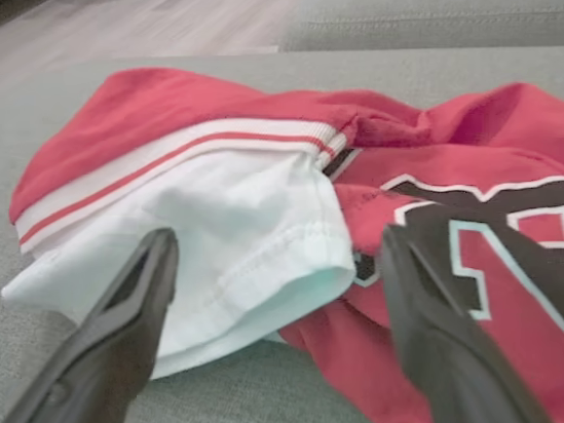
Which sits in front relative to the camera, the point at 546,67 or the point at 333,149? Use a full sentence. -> Between the point at 546,67 and the point at 333,149, the one more in the foreground is the point at 333,149.
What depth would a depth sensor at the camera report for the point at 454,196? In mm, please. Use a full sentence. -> The picture puts the point at 454,196 at a depth of 193 millimetres.
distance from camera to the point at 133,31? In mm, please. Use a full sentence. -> The camera is separated from the point at 133,31 by 1578 millimetres.
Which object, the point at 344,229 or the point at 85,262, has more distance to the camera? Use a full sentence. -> Seen from the camera, of the point at 344,229 and the point at 85,262 the further one is the point at 85,262.
